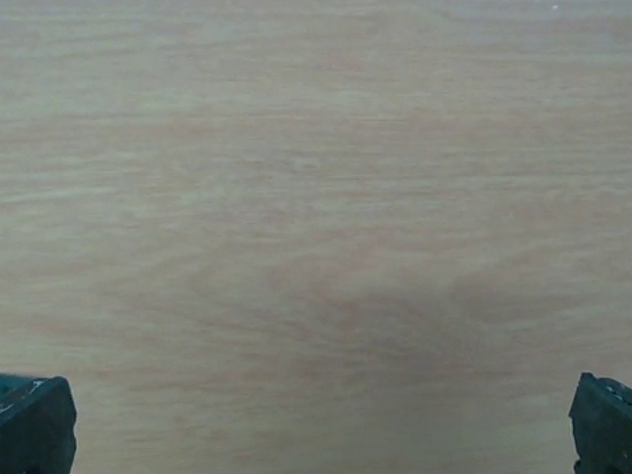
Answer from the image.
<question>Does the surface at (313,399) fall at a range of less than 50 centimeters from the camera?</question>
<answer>yes</answer>
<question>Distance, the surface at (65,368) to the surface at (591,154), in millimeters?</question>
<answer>253 millimeters</answer>
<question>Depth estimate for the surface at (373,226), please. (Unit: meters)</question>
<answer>0.239 meters</answer>
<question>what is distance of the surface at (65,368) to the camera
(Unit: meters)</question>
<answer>0.203 meters</answer>
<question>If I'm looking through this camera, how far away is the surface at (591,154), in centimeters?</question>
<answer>26.3 centimeters</answer>
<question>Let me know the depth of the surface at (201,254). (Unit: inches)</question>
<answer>9.1 inches</answer>
